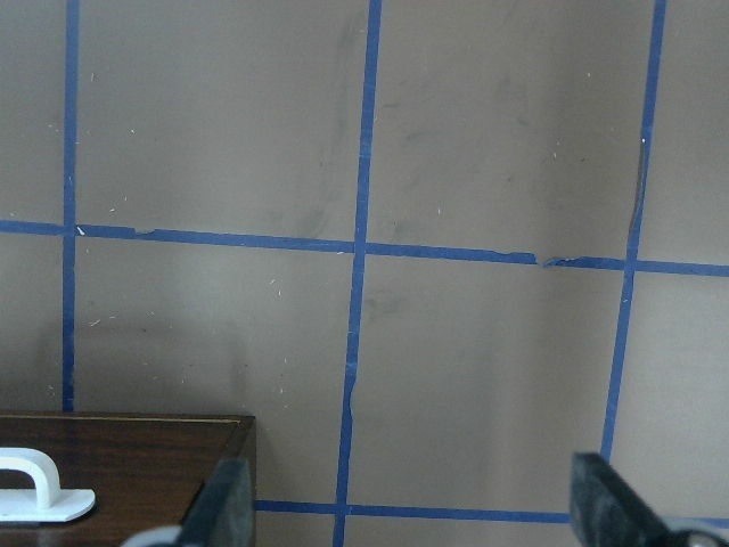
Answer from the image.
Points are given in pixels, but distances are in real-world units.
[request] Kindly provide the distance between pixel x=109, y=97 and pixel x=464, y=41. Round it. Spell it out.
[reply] thirty centimetres
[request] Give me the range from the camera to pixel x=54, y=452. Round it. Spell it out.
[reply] forty centimetres
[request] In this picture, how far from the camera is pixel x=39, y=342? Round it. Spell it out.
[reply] forty-six centimetres
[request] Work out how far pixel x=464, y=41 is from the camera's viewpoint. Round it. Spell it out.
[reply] forty-four centimetres
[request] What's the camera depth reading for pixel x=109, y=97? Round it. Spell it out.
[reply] forty-three centimetres
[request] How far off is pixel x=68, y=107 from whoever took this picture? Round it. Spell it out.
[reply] forty-three centimetres
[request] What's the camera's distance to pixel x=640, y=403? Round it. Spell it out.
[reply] forty-eight centimetres
